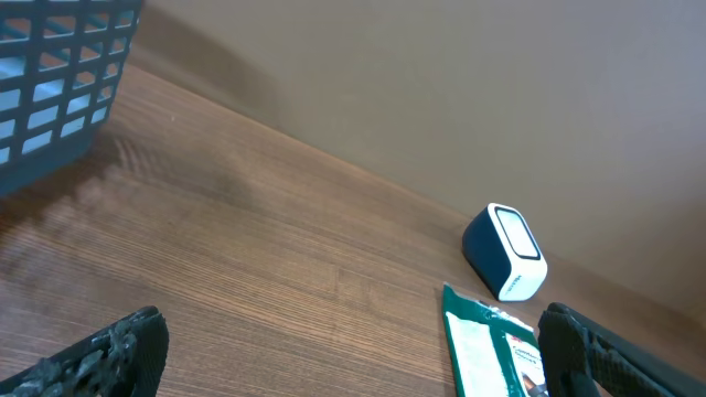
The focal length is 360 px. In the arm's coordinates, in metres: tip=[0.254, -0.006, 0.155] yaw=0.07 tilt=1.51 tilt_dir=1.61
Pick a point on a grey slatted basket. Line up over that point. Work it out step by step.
Grey slatted basket: pixel (67, 36)
Where the gripper would land: below the image
Error right in the image: about -0.188 m
Error up in the image: about 0.184 m
Image right, in the arm's axes = (cos(yaw), sin(yaw)) = (cos(0.07), sin(0.07)) = (0.998, 0.070)
Image up, in the arm's axes = (-sin(yaw), cos(yaw)) = (-0.070, 0.998)
Move = error right * image right + error up * image up = -0.188 * (0.998, 0.070) + 0.184 * (-0.070, 0.998) = (-0.201, 0.170) m
Target = tip + move = (0.254, -0.006) + (-0.201, 0.170) = (0.053, 0.164) m
Distance to move = sqrt((-0.201)^2 + 0.170^2) = 0.263 m
Lined up before the move (within 0.02 m)? 0.263 >= 0.02, so no
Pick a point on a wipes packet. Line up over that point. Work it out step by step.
Wipes packet: pixel (493, 347)
Where the gripper would land: below the image
Error right in the image: about 0.243 m
Error up in the image: about 0.181 m
Image right, in the arm's axes = (cos(yaw), sin(yaw)) = (cos(0.07), sin(0.07)) = (0.998, 0.070)
Image up, in the arm's axes = (-sin(yaw), cos(yaw)) = (-0.070, 0.998)
Move = error right * image right + error up * image up = 0.243 * (0.998, 0.070) + 0.181 * (-0.070, 0.998) = (0.230, 0.198) m
Target = tip + move = (0.254, -0.006) + (0.230, 0.198) = (0.484, 0.192) m
Distance to move = sqrt(0.230^2 + 0.198^2) = 0.303 m
Lined up before the move (within 0.02 m)? 0.303 >= 0.02, so no
